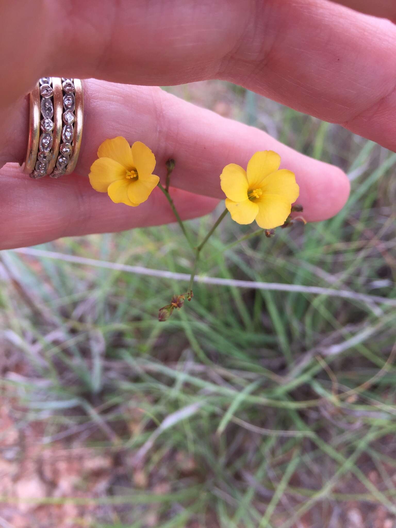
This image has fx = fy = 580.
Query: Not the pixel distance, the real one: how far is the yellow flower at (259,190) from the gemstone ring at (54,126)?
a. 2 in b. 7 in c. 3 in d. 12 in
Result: a
